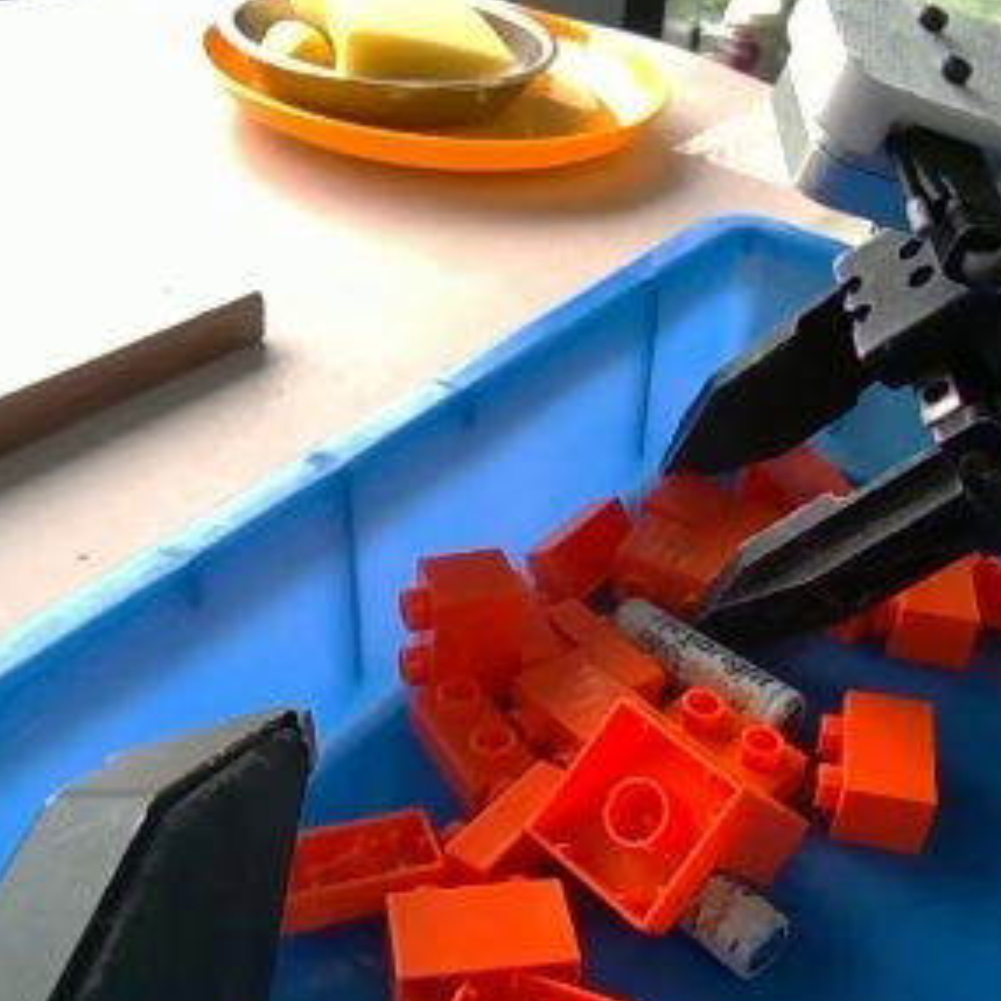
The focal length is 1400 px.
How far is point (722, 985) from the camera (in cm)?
24.3
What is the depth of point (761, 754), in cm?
26.7
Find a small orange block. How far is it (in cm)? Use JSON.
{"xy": [876, 747], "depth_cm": 27.2}
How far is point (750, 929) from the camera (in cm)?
23.7
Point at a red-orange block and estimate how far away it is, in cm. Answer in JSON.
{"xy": [348, 869], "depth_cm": 23.6}
